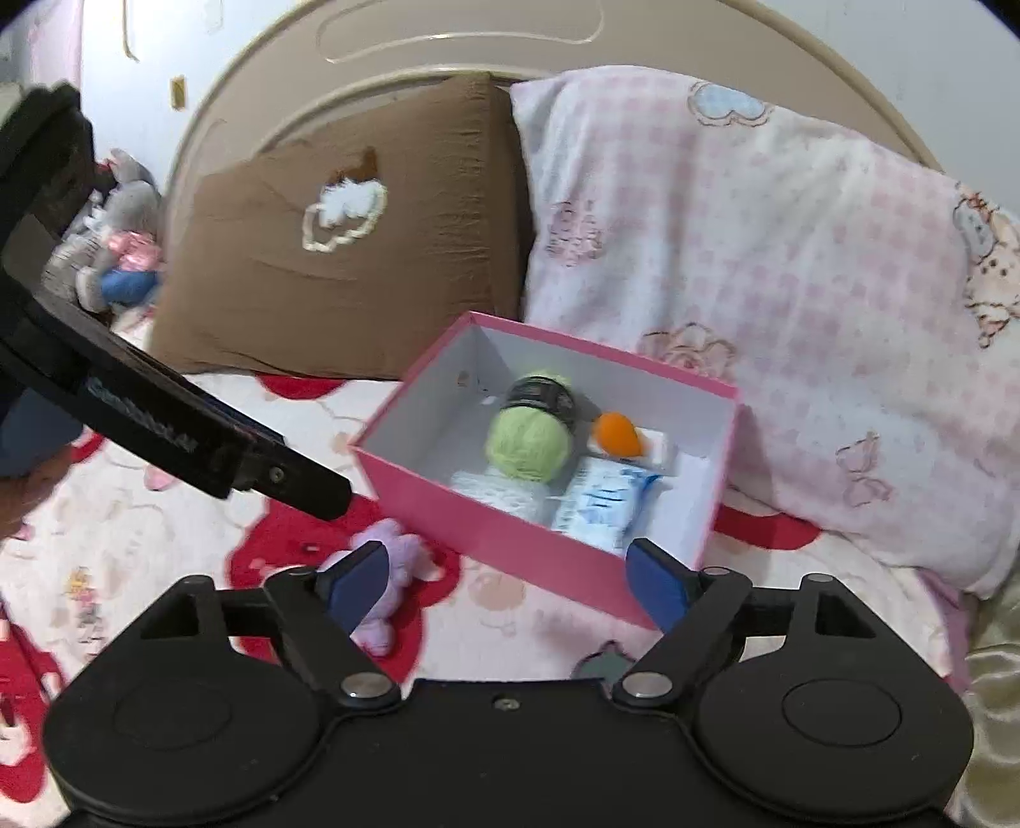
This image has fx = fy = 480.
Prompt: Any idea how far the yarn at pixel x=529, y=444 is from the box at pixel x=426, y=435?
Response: 4.8 inches.

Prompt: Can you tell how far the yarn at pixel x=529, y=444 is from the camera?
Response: 16.9 inches.

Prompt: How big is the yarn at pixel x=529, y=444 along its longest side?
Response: 4.2 inches.

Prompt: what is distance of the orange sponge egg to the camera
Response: 17.5 inches.

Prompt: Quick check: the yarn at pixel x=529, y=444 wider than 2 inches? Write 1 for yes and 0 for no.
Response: 1

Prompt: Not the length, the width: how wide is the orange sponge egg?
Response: 1.5 inches.

